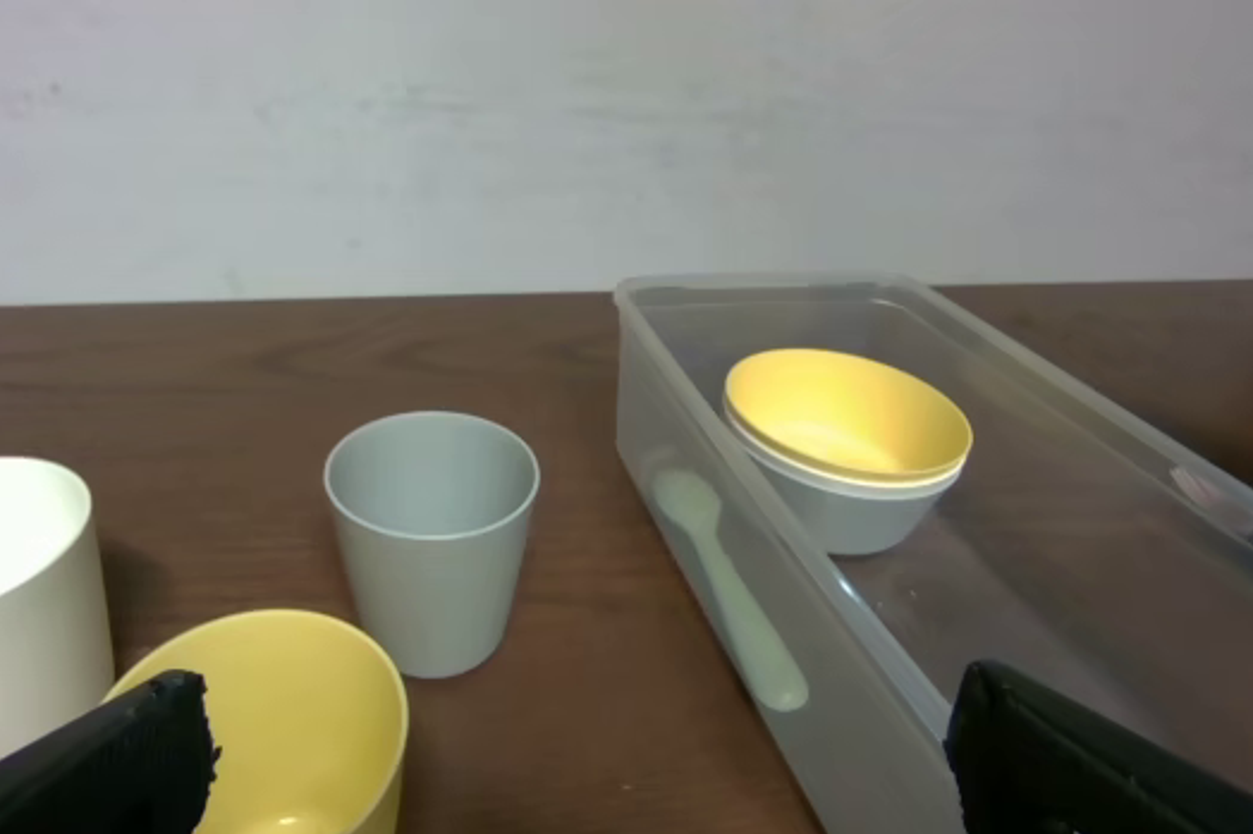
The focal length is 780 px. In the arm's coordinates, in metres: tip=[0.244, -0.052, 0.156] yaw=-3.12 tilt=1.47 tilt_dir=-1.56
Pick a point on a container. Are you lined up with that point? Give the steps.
Container: at (1067, 572)
Spot straight below the gripper: below the picture
Offset right in the picture ≈ 0.243 m
Offset up in the picture ≈ 0.202 m
Picture right, in the arm's axes = (cos(yaw), sin(yaw)) = (cos(-3.12), sin(-3.12)) = (-1.000, -0.022)
Picture up, in the arm's axes = (-sin(yaw), cos(yaw)) = (0.022, -1.000)
Move = offset right * picture right + offset up * picture up = 0.243 * (-1.000, -0.022) + 0.202 * (0.022, -1.000) = (-0.239, -0.207) m
Goal = tip + move = (0.244, -0.052) + (-0.239, -0.207) = (0.005, -0.259) m
Distance to move = sqrt((-0.239)^2 + (-0.207)^2) = 0.316 m
Lined up (within 0.02 m)? 0.316 >= 0.02, so no
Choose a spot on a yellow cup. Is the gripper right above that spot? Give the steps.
Yellow cup: at (307, 708)
Spot straight below the gripper: below the picture
Offset right in the picture ≈ -0.064 m
Offset up in the picture ≈ 0.090 m
Picture right, in the arm's axes = (cos(yaw), sin(yaw)) = (cos(-3.12), sin(-3.12)) = (-1.000, -0.022)
Picture up, in the arm's axes = (-sin(yaw), cos(yaw)) = (0.022, -1.000)
Move = offset right * picture right + offset up * picture up = -0.064 * (-1.000, -0.022) + 0.090 * (0.022, -1.000) = (0.066, -0.089) m
Goal = tip + move = (0.244, -0.052) + (0.066, -0.089) = (0.310, -0.141) m
Distance to move = sqrt(0.066^2 + (-0.089)^2) = 0.111 m
Lined up (within 0.02 m)? 0.111 >= 0.02, so no
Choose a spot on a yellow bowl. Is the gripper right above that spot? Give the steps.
Yellow bowl: at (838, 409)
Spot straight below the gripper: below the picture
Offset right in the picture ≈ 0.161 m
Offset up in the picture ≈ 0.302 m
Picture right, in the arm's axes = (cos(yaw), sin(yaw)) = (cos(-3.12), sin(-3.12)) = (-1.000, -0.022)
Picture up, in the arm's axes = (-sin(yaw), cos(yaw)) = (0.022, -1.000)
Move = offset right * picture right + offset up * picture up = 0.161 * (-1.000, -0.022) + 0.302 * (0.022, -1.000) = (-0.154, -0.306) m
Goal = tip + move = (0.244, -0.052) + (-0.154, -0.306) = (0.090, -0.358) m
Distance to move = sqrt((-0.154)^2 + (-0.306)^2) = 0.343 m
Lined up (within 0.02 m)? 0.343 >= 0.02, so no
